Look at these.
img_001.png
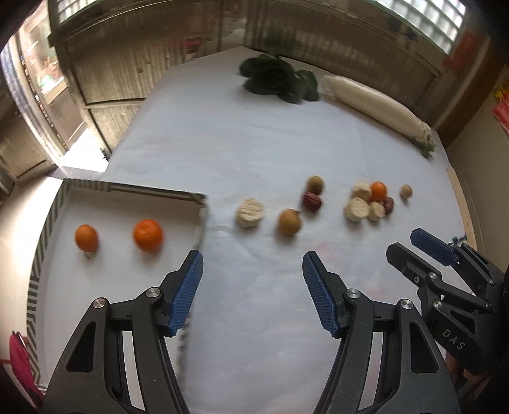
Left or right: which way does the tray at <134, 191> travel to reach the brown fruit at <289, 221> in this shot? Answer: Right.
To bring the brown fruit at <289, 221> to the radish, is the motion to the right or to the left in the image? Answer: Right.
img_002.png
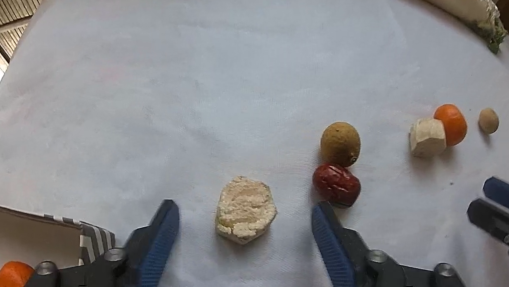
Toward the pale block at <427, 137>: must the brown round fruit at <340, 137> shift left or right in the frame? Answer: Right.
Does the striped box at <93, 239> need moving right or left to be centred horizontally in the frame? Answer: Right.
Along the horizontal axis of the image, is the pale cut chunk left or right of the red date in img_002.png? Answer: Left.
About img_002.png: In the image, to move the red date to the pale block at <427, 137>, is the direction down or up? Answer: Up.
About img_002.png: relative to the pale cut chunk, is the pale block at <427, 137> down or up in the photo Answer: Up.
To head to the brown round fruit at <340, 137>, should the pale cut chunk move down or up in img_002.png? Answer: Up.
